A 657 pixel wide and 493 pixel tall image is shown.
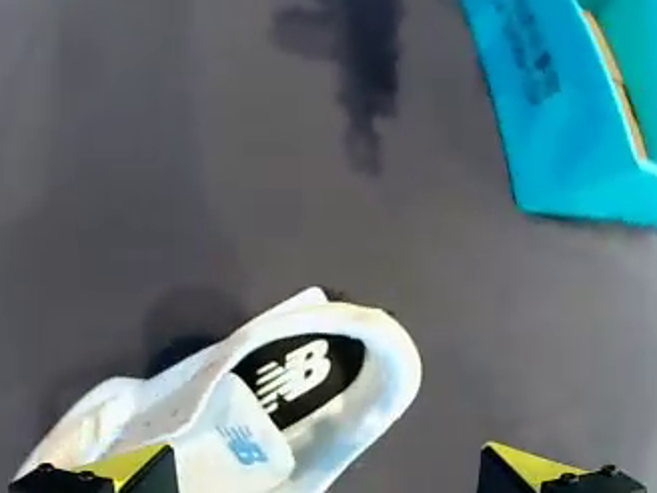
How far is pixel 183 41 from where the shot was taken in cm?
31.4

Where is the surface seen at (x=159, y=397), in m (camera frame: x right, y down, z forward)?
(-0.085, 0.073, 0.188)

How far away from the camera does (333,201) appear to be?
1.033 feet

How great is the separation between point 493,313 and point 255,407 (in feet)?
0.752

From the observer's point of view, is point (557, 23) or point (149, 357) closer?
point (149, 357)

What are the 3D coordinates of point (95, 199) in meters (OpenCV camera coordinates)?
(-0.165, -0.038, 0.267)

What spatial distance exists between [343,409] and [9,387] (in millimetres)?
233

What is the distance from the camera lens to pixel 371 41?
0.363 m

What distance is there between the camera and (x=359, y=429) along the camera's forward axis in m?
0.203

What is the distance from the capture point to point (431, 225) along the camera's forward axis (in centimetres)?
33.4

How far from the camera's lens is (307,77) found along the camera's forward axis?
0.335m

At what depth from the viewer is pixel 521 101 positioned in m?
0.347

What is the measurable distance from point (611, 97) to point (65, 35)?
0.447m

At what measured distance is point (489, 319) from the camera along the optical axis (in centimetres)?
33.1

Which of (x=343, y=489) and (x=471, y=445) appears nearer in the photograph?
(x=343, y=489)

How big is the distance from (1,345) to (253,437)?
20.2 centimetres

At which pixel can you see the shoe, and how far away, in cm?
[245, 435], 18.0 cm

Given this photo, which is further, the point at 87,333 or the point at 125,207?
the point at 125,207
